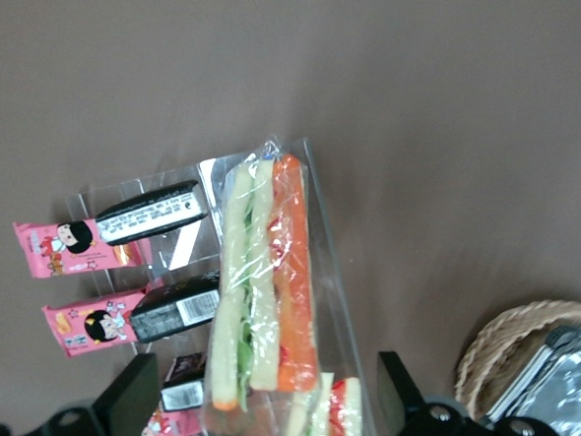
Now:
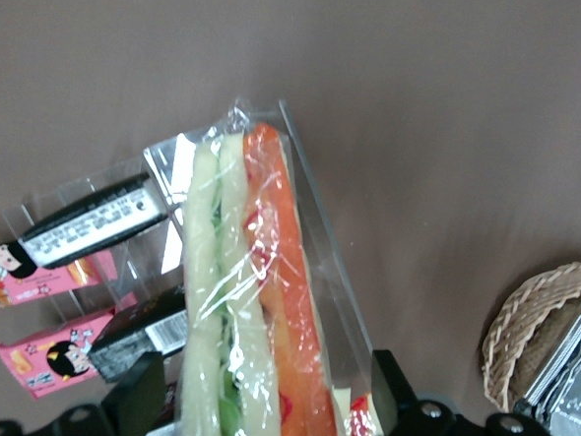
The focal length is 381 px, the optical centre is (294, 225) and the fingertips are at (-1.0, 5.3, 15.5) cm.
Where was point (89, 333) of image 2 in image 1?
[122, 306]
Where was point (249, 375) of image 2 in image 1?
[260, 329]
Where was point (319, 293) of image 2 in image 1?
[319, 298]
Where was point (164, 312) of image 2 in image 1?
[193, 291]
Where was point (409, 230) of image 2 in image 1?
[402, 255]
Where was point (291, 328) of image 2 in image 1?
[293, 302]
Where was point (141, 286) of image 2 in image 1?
[168, 273]
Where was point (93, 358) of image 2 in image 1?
[131, 321]
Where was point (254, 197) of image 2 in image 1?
[277, 208]
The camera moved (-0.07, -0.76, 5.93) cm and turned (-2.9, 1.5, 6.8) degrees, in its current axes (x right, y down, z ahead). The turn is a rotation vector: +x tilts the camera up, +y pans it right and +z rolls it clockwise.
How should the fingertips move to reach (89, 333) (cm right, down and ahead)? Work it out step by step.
In image 1: (122, 306)
Lens distortion: small
Corrected for the turn = (122, 306) rotated by (2.9, -1.5, -6.8) degrees = (122, 307)
Parallax in x = 122 − 89 = 33 px
Pixels from centre = 122 − 294 = -172 px
Depth = (focal length × move right − pixels from centre × move ahead) / parallax = (381 × (-0.07) − (-172) × 5.93) / 33 = (-26.67 − (-1019.96)) / 33 = 993.29 / 33 = 30.1 cm
Right of the camera ≈ -16.4 cm
Down from the camera ≈ 8.6 cm
Offset = (right, down, depth) − fingertips = (-16.4, 8.6, 30.1) − (-1.0, 5.3, 15.5) = (-15.4, 3.3, 14.6) cm
Between the fingers? no
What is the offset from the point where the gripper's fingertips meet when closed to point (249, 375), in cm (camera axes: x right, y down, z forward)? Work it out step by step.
In image 1: (260, 329)
Lens distortion: small
Corrected for the turn = (260, 329) rotated by (2.9, -1.5, -6.8) degrees = (262, 313)
Parallax in y = 313 − 375 = -62 px
Pixels from centre = 313 − 225 = 88 px
Depth = (focal length × move down − pixels from centre × move ahead) / parallax = (381 × (-0.76) − 88 × 5.93) / (-62) = (-289.56 − 521.84) / (-62) = -811.4 / (-62) = 13.1 cm
Right of the camera = (x − centre x) × depth / focal length = (249 − 294) × 13.1 / 381 = -1.5 cm
Down from the camera = (y − centre y) × depth / focal length = (375 − 225) × 13.1 / 381 = 5.2 cm
Offset = (right, down, depth) − fingertips = (-1.5, 5.2, 13.1) − (-1.0, 5.3, 15.5) = (-0.5, -0.1, -2.4) cm
Between the fingers? yes
